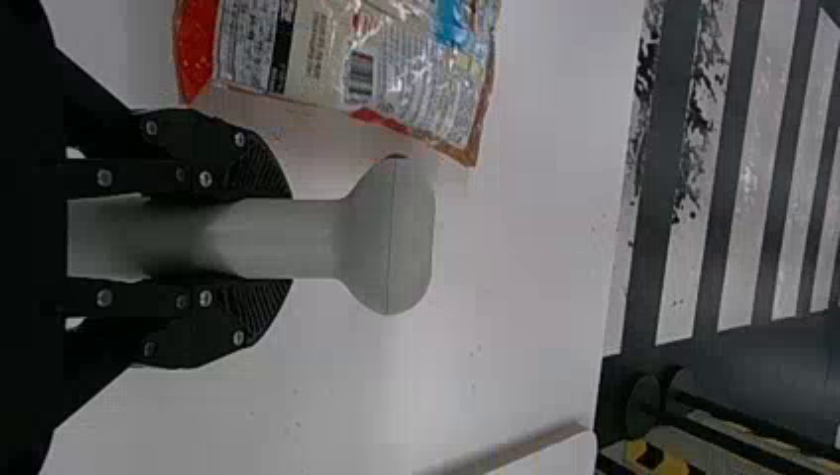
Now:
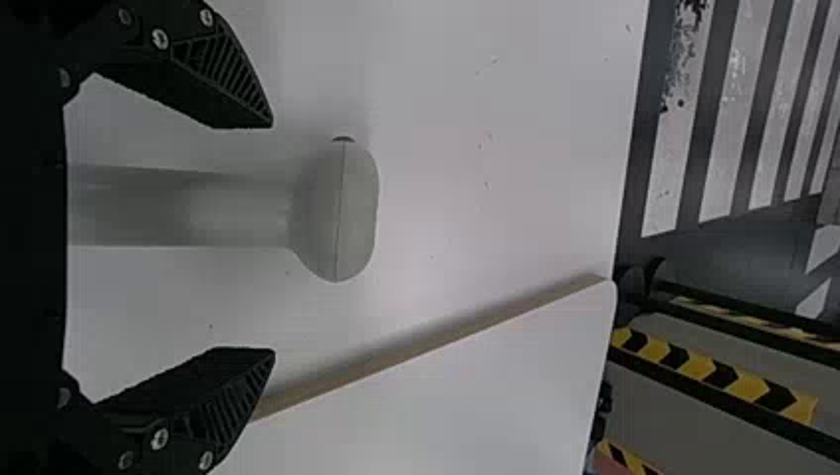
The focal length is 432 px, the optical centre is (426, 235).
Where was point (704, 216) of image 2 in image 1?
[723, 325]
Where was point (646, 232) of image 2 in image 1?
[661, 339]
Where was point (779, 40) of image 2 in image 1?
[789, 158]
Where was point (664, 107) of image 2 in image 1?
[676, 219]
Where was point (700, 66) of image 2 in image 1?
[710, 181]
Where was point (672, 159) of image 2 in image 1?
[686, 268]
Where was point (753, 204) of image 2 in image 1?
[776, 315]
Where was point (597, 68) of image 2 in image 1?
[576, 249]
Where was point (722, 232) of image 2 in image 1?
[743, 342]
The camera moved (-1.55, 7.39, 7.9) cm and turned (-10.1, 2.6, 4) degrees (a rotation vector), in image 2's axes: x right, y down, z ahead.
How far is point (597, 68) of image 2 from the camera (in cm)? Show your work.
Same point in image 1: (576, 249)
Lens distortion: small
Without the rotation = (576, 249) rotated by (10.1, -2.6, -4) degrees = (554, 163)
Parallax in y = 163 - 68 = 95 px
Pixels from centre = 163 - 235 = -72 px
Depth = (focal length * move down - pixels from centre * move ahead) / parallax = (432 * 7.39 - (-72) * 7.9) / 95 = (3192.48 - (-568.8)) / 95 = 3761.28 / 95 = 39.6 cm
